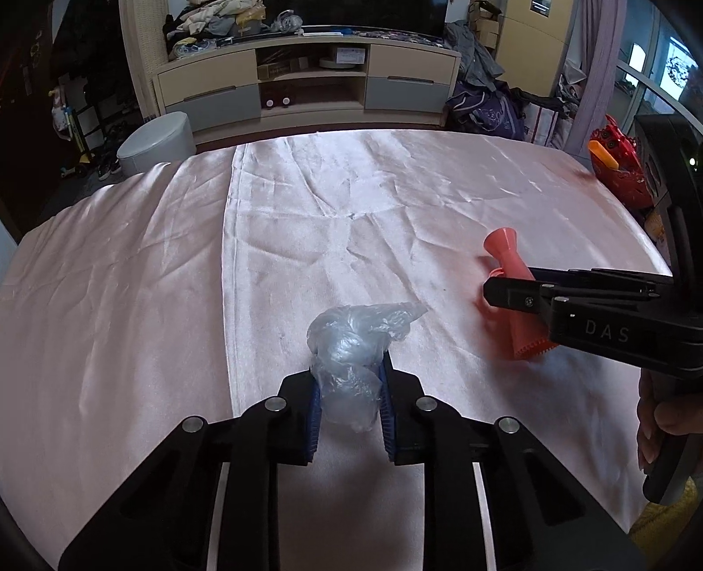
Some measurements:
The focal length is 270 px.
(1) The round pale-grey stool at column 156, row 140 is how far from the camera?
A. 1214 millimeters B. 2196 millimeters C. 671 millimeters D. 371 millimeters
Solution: C
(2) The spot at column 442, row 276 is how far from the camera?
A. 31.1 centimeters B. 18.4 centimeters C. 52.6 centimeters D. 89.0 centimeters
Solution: B
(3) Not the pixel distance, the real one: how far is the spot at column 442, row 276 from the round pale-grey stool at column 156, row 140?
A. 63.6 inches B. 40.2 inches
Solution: B
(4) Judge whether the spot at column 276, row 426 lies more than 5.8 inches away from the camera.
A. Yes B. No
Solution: B
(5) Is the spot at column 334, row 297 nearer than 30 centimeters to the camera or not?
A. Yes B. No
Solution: A
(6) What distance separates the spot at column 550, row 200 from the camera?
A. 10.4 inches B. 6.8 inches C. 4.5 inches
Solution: A
